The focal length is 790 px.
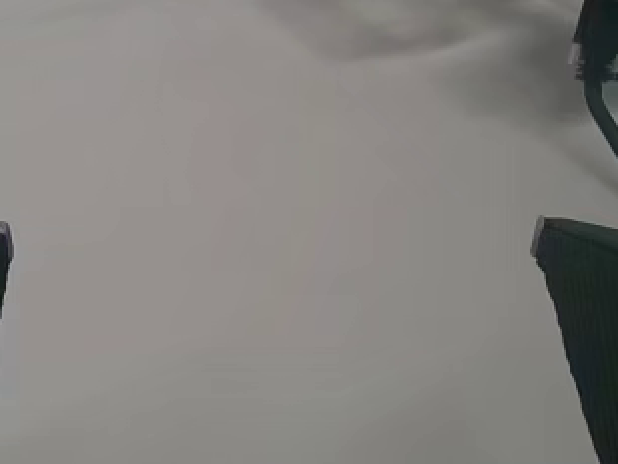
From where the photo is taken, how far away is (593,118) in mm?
341

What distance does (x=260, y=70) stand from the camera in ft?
1.033

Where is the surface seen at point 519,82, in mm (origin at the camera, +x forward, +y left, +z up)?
(354, -91, 66)

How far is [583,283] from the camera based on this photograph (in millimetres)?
97

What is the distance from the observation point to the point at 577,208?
29.0 cm

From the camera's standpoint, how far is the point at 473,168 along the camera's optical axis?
11.74 inches

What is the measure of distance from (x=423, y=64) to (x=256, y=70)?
0.080m

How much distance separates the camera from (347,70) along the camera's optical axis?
0.331 m

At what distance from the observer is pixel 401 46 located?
0.356 meters

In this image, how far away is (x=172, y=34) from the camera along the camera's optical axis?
1.046 ft

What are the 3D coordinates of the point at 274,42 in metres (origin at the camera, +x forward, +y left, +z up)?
(0.333, 0.015, 0.081)

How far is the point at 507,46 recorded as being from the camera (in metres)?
0.377

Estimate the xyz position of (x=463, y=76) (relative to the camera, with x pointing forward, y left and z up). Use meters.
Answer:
(0.348, -0.066, 0.068)
